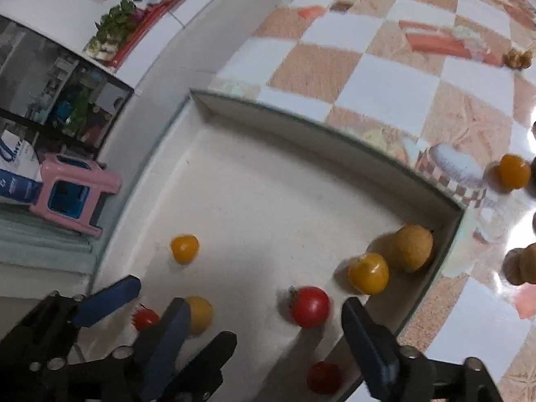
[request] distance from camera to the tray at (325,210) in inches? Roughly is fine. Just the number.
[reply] 6
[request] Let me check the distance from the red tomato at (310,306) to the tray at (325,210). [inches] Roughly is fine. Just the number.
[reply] 2
